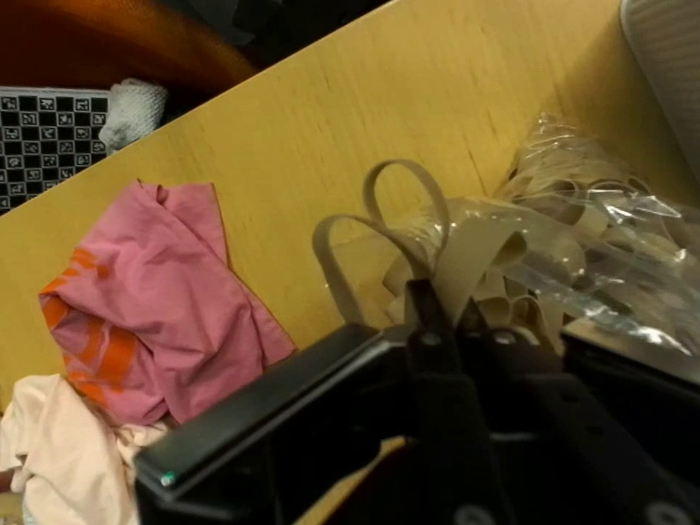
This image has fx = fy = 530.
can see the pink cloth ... Y
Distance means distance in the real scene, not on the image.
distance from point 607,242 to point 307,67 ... 10 in
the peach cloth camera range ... 17 in
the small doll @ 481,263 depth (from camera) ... not in the image
